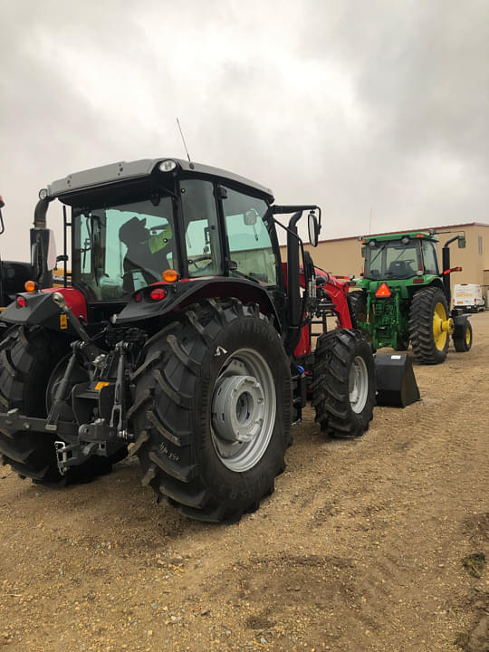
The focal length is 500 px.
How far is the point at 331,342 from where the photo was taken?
4.76 m

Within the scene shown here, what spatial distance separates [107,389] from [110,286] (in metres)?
0.96

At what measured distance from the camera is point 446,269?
10625mm

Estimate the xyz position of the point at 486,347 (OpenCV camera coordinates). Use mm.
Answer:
(5551, 488, 11461)

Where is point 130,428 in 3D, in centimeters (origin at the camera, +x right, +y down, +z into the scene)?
(-66, 60, 291)

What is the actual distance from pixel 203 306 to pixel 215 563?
1.47 metres

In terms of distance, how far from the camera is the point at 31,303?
3.24 meters

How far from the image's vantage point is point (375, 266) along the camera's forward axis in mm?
10500

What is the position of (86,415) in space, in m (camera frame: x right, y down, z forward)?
(-1.01, 0.57, 3.21)

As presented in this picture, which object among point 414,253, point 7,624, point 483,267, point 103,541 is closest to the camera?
point 7,624

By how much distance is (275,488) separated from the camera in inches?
143

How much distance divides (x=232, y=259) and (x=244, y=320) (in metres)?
0.74

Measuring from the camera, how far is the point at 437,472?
3.84 metres

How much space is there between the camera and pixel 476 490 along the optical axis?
3453mm

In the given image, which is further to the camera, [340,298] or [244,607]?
[340,298]

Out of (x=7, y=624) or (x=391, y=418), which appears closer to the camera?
(x=7, y=624)

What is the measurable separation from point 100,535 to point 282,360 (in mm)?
1654

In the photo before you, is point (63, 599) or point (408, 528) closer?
point (63, 599)

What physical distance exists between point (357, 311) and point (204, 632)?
7870 millimetres

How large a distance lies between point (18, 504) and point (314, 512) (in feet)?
6.77

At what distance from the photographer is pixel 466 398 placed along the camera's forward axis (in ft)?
20.7

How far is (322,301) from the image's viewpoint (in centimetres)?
588

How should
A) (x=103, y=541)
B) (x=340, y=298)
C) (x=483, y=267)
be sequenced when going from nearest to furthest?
(x=103, y=541) → (x=340, y=298) → (x=483, y=267)
